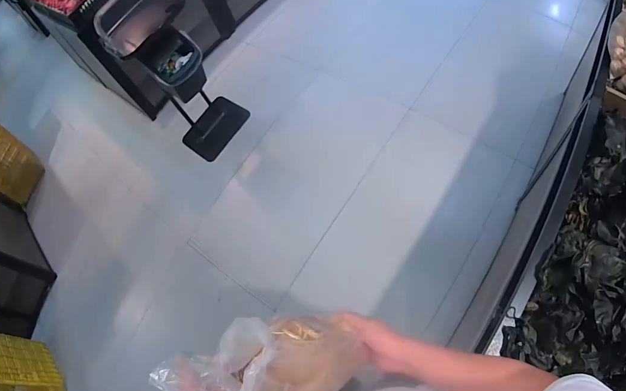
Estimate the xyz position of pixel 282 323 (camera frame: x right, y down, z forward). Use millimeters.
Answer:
(-43, 163, 458)

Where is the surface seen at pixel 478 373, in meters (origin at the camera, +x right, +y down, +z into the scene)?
(0.205, 0.234, 0.402)

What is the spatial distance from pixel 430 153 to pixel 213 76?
1436 millimetres

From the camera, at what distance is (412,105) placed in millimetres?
1958

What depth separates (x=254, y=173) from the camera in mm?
1975

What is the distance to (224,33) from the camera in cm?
233.2

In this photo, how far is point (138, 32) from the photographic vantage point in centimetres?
126.1

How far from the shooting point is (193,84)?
5.231ft

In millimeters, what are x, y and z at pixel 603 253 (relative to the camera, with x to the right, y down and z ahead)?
(525, 109, 514)

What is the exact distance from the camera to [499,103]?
73.57 inches

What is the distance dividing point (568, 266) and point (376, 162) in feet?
4.506

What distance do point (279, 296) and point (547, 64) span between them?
2.165 metres

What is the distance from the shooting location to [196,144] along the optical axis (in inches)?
81.93

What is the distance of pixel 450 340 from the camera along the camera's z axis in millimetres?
1291

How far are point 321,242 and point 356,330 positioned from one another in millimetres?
1265

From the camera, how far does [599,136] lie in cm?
68.1

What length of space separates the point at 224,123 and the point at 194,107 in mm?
203
